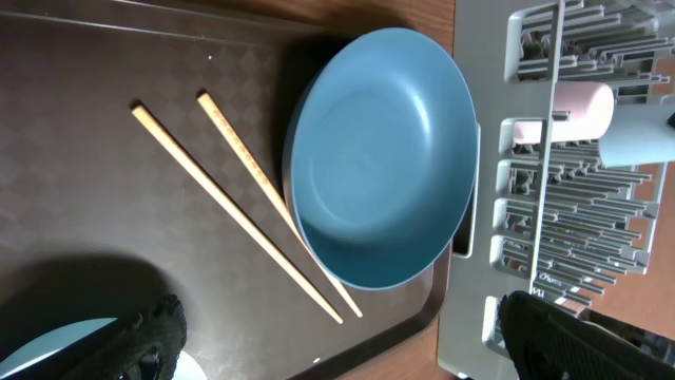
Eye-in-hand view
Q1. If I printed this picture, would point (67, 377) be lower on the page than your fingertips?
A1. yes

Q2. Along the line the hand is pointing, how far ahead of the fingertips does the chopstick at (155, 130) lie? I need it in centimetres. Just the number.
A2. 12.7

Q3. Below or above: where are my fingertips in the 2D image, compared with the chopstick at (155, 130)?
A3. below

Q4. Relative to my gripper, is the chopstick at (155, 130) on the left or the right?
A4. left

